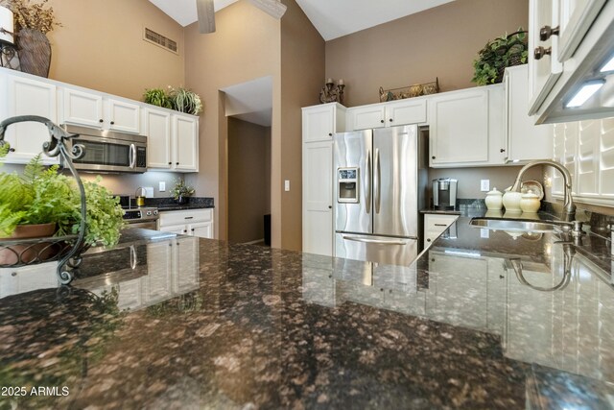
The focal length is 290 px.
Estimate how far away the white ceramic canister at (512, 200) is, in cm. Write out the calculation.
Edge pixels: (507, 189), (507, 212)
True size ≈ 20.5 cm
Size in pixels = 212 - 189 = 23 px
Depth = focal length · true size / size in pixels = 290 · 20.5 / 23 = 258.5 cm
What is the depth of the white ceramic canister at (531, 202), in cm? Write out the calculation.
Edge pixels: (519, 202), (540, 202)
True size ≈ 17.7 cm
Size in pixels = 540 - 519 = 21 px
Depth = focal length · true size / size in pixels = 290 · 17.7 / 21 = 244.4 cm
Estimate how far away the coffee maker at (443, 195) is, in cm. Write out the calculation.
Edge pixels: (445, 178), (445, 209)
True size ≈ 34.0 cm
Size in pixels = 209 - 178 = 31 px
Depth = focal length · true size / size in pixels = 290 · 34.0 / 31 = 318.1 cm
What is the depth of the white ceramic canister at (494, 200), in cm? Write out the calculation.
Edge pixels: (494, 187), (493, 211)
True size ≈ 22.5 cm
Size in pixels = √((494 - 493)² + (211 - 187)²) = 24 px
Depth = focal length · true size / size in pixels = 290 · 22.5 / 24 = 271.9 cm
